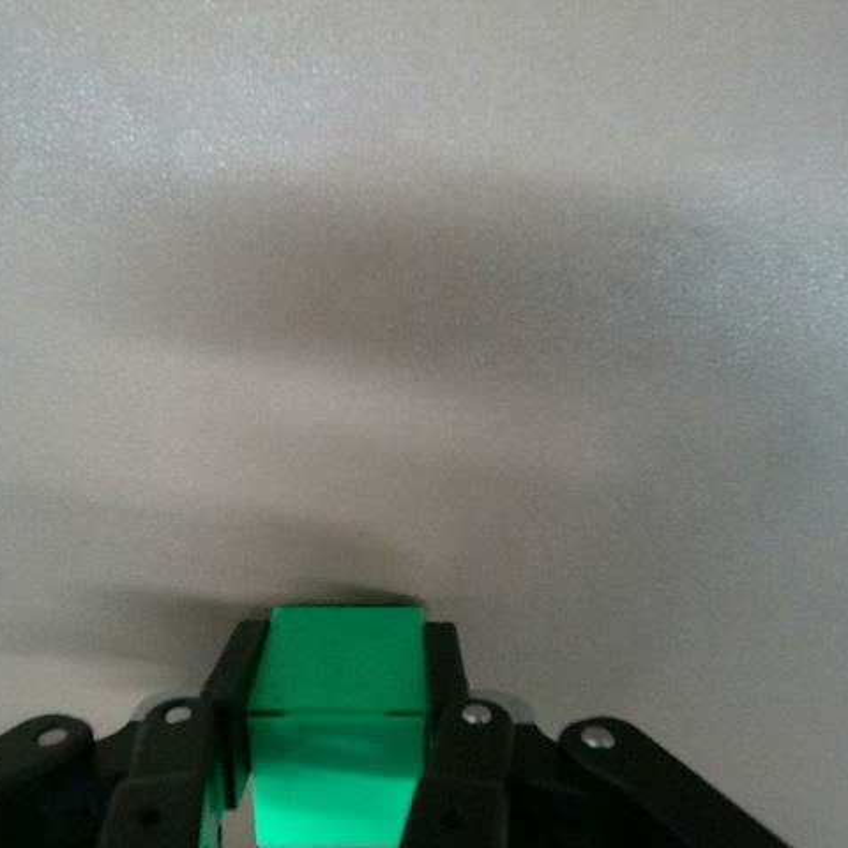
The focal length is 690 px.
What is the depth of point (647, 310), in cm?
13.4
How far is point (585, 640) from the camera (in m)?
0.158
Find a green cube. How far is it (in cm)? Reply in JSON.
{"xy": [338, 707], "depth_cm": 12.2}
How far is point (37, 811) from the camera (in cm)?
10.1
